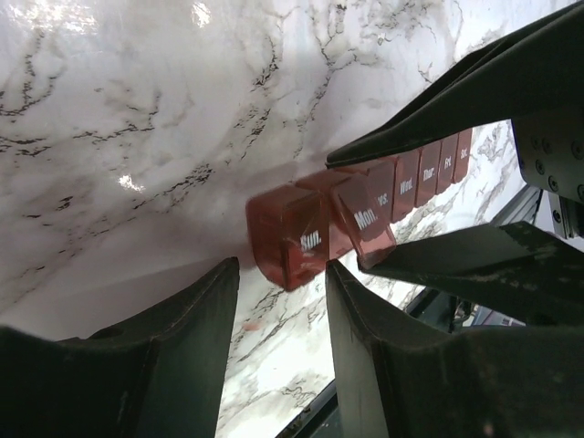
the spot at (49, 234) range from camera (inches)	4
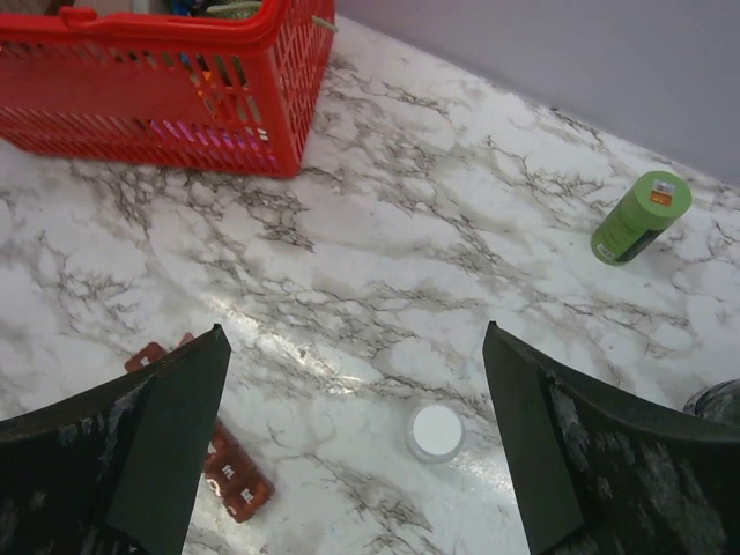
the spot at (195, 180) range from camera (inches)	22
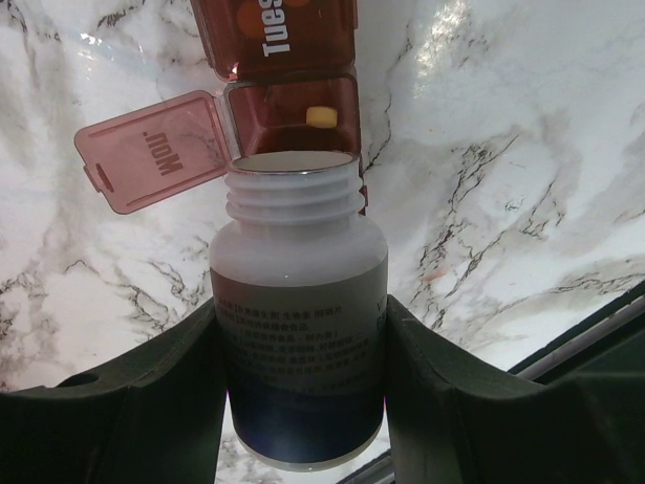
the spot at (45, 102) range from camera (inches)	6
